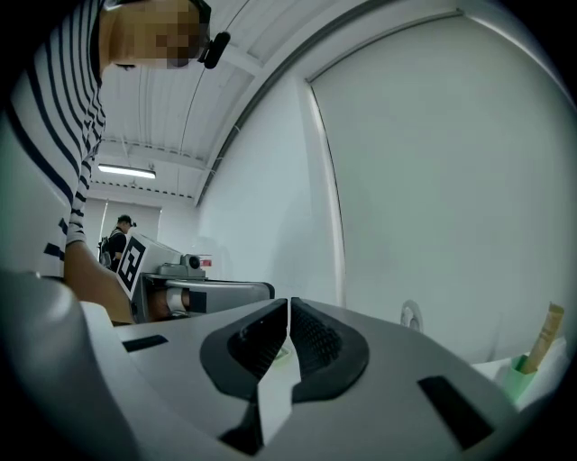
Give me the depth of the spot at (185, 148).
173.0 cm

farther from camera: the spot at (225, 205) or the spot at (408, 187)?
the spot at (225, 205)

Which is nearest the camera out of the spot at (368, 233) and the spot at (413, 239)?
the spot at (413, 239)

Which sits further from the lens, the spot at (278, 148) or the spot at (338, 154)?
the spot at (278, 148)

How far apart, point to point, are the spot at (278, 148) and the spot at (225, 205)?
83.7 cm

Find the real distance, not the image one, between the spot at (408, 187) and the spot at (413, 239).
17.1 cm

